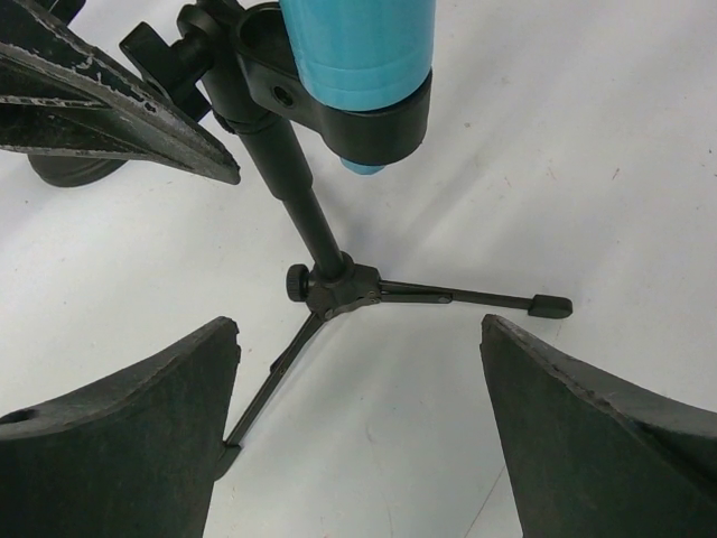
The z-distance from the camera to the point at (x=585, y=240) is 286 mm.
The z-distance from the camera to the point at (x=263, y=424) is 270 mm.
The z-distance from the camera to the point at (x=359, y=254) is 313 mm.
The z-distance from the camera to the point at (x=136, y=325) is 321 mm.
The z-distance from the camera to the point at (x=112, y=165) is 398 mm.
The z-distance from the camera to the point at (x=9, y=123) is 142 mm.
